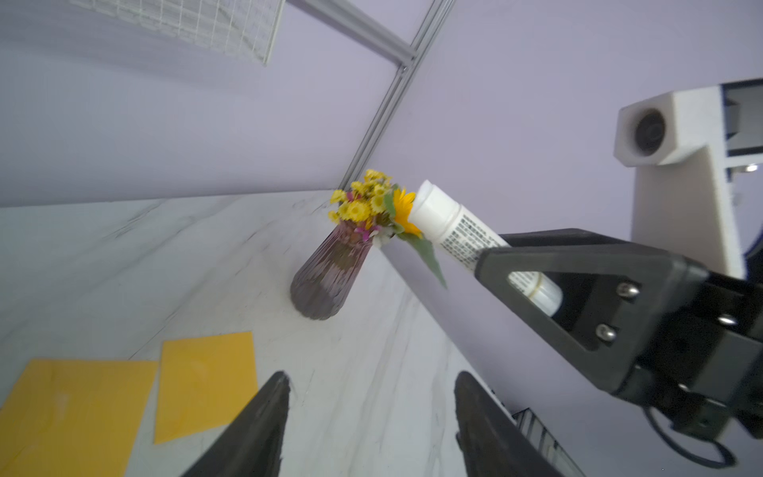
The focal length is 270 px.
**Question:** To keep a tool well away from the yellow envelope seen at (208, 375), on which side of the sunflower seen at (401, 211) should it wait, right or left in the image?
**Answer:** right

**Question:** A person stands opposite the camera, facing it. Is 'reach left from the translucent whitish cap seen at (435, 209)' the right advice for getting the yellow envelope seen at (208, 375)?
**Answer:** no

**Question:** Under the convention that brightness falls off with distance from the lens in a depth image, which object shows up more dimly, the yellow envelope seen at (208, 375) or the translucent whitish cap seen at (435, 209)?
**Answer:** the yellow envelope

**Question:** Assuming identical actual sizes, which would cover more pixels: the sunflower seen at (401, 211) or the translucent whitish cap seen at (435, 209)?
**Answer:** the translucent whitish cap

